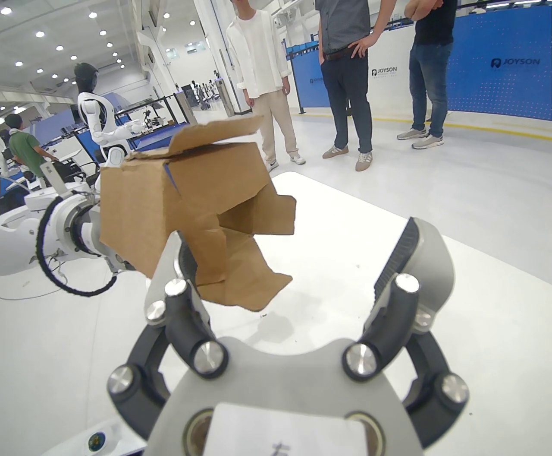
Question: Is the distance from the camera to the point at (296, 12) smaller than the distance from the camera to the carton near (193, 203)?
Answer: no

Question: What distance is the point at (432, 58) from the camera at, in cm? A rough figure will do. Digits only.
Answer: 157

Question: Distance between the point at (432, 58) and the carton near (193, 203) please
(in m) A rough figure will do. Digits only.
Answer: 2.28

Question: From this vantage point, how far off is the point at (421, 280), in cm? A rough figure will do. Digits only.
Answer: 8

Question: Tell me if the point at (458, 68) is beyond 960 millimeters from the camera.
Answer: yes

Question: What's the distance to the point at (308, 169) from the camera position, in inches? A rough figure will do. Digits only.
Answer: 94

